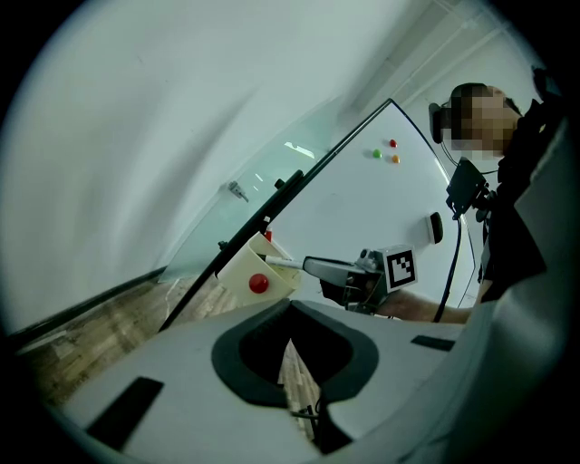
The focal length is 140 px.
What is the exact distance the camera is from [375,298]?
0.617ft

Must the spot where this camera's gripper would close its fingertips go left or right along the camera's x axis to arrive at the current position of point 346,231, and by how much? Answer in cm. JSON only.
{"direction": "right", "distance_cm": 14.1}

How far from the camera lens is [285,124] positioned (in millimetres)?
870

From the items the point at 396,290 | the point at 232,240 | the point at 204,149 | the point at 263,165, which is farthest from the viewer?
the point at 263,165

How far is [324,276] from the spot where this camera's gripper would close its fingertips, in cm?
11.6

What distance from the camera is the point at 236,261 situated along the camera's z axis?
0.213 metres

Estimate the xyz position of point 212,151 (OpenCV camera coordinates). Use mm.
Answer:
(-360, -376, 548)

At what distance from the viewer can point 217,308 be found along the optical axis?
120.3 cm

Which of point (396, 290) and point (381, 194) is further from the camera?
point (381, 194)

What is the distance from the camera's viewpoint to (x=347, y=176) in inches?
13.09

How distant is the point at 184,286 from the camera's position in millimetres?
1089

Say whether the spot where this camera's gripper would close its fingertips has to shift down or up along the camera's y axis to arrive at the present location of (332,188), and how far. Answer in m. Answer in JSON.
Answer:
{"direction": "up", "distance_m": 0.160}

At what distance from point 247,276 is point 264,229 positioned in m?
0.096

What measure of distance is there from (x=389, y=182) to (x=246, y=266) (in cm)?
44.3

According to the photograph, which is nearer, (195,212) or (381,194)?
(381,194)

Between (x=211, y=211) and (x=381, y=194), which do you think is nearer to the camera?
(x=381, y=194)

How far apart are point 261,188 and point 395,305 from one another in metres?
1.180

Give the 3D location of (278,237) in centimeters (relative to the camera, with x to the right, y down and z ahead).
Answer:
(-2.3, 1.7, 32.1)

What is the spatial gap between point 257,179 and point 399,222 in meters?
1.002

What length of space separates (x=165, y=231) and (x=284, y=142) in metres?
1.071

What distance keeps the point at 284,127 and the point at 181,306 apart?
119.3 centimetres

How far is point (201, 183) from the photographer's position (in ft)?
2.179

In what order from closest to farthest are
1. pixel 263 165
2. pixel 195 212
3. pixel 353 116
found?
pixel 195 212
pixel 263 165
pixel 353 116

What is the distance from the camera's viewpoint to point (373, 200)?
0.340 meters

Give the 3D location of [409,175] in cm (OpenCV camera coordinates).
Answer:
(40.7, -18.7, 35.4)

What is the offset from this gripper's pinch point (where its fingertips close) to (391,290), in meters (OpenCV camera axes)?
(0.150, 0.038, 0.060)

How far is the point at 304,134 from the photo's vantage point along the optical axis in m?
1.105
